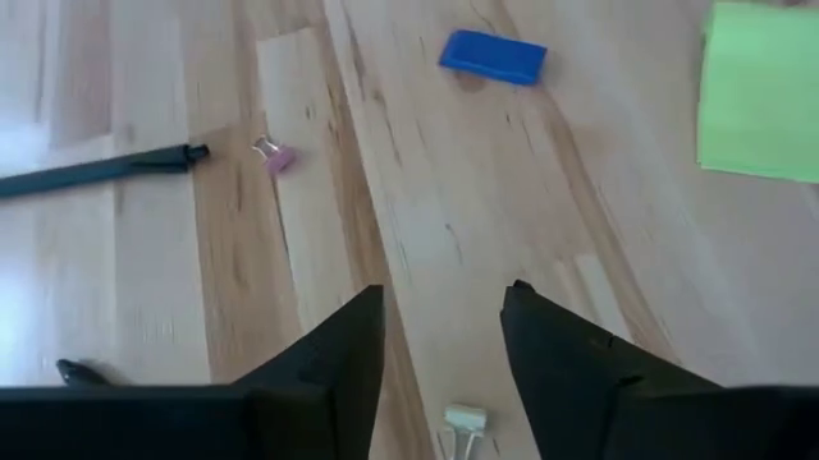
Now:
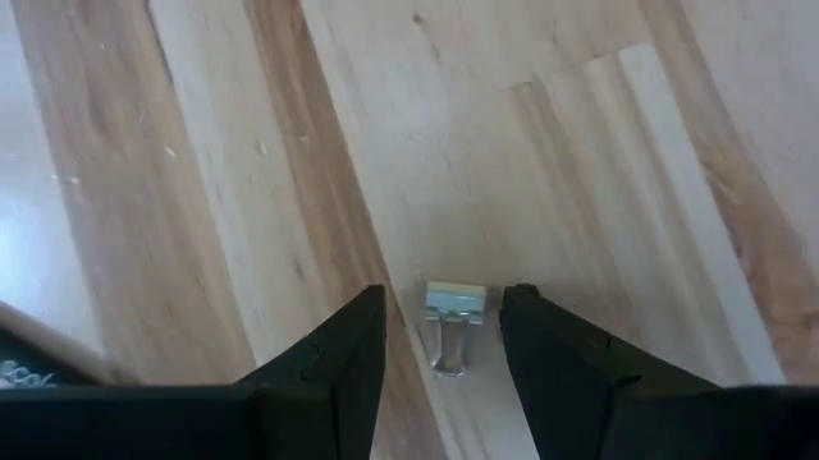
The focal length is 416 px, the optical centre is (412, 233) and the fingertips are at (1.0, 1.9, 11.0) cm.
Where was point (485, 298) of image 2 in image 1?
[486, 418]
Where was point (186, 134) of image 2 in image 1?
[293, 285]
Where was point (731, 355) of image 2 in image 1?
out of view
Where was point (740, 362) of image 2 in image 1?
out of view
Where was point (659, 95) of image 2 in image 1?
[602, 287]
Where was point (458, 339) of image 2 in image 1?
[467, 446]
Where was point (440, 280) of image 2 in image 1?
[455, 402]
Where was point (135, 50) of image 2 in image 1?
[266, 229]
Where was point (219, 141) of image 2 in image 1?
[314, 293]
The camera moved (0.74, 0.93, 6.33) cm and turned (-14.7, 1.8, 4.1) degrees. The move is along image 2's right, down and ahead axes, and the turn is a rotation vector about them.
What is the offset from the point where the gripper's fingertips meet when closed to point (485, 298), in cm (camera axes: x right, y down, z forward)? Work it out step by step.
In image 1: (486, 418)
Lens distortion: small, but the point shifts too little to triangulate reliably
Depth by eye ≈ 11.0 cm
Right of the camera = (x - centre x) × depth / focal length = (485 - 412) × 11.0 / 416 = 1.9 cm
Down from the camera = (y - centre y) × depth / focal length = (298 - 233) × 11.0 / 416 = 1.7 cm
Offset = (right, down, depth) - fingertips = (1.9, 1.7, 11.0) - (1.0, 1.9, 11.0) = (0.9, -0.2, 0.0) cm
Between the fingers? yes
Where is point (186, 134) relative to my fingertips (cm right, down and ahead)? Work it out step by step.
In image 1: (293, 285)
Lens distortion: small
With the camera's turn undone = (293, 285) rotated by (14.7, -1.8, -4.1) degrees = (279, 187)
Disparity in x = 279 - 186 = 93 px
Pixels from centre = 279 - 412 = -133 px
Depth = (focal length × move right - pixels from centre × move ahead) / disparity = (416 × 0.74 - (-133) × 6.33) / 93 = (307.84 - (-841.89)) / 93 = 1149.73 / 93 = 12.4 cm
Right of the camera = (x - centre x) × depth / focal length = (186 - 412) × 12.4 / 416 = -6.7 cm
Down from the camera = (y - centre y) × depth / focal length = (134 - 233) × 12.4 / 416 = -3.0 cm
Offset = (right, down, depth) - fingertips = (-6.7, -3.0, 12.4) - (1.0, 1.9, 11.0) = (-7.7, -4.9, 1.4) cm
Between the fingers? no
